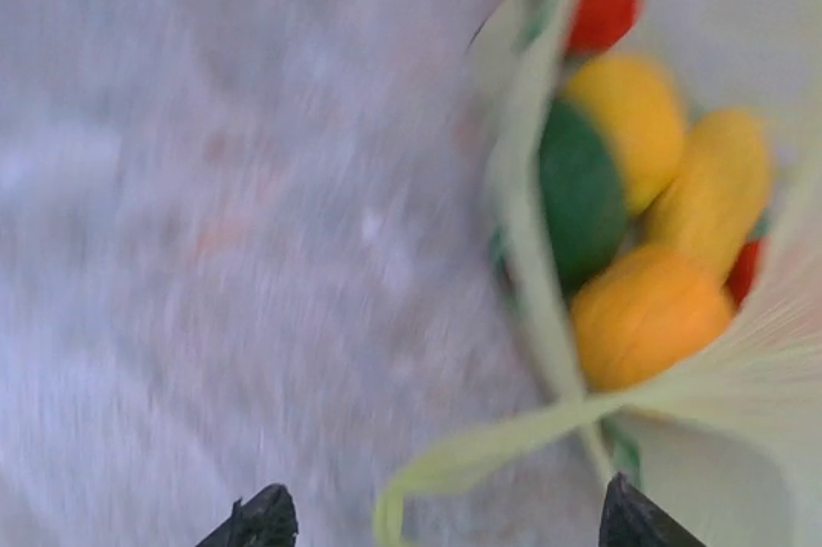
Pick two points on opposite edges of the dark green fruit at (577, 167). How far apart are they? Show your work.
Real span: about 7.8 cm
Opposite edges: (565, 102), (597, 273)
Span in pixels = sqrt((597 - 565)^2 + (273 - 102)^2) = 174 px
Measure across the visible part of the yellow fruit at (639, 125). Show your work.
Real span: about 7.0 cm
Opposite edges: (601, 57), (669, 180)
Span in pixels = sqrt((669 - 601)^2 + (180 - 57)^2) = 141 px
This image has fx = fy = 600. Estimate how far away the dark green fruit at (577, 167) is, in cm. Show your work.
Depth = focal length * real span / span in pixels = 600 * 7.8 / 174 = 26.9 cm
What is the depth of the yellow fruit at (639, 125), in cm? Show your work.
Depth = focal length * real span / span in pixels = 600 * 7.0 / 141 = 29.8 cm
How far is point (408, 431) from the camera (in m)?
0.243
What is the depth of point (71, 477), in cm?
19.3
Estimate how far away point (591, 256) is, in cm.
25.7
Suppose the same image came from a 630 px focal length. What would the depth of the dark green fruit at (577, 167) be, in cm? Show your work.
Depth = focal length * real span / span in pixels = 630 * 7.8 / 174 = 28.2 cm
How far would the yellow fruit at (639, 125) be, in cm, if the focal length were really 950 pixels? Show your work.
Depth = focal length * real span / span in pixels = 950 * 7.0 / 141 = 47.2 cm
